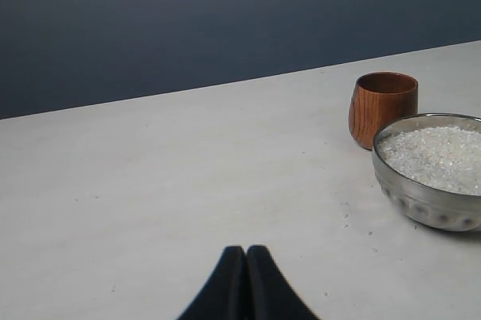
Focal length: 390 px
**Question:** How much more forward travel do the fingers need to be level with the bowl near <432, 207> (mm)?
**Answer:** 186 mm

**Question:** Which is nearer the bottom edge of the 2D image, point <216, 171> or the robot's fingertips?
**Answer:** the robot's fingertips

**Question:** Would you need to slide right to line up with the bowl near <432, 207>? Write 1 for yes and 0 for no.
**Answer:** 1

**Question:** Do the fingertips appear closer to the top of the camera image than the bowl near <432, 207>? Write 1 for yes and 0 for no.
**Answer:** 0

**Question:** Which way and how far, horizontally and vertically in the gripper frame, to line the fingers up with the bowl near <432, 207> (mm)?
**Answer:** right 153 mm, down 66 mm

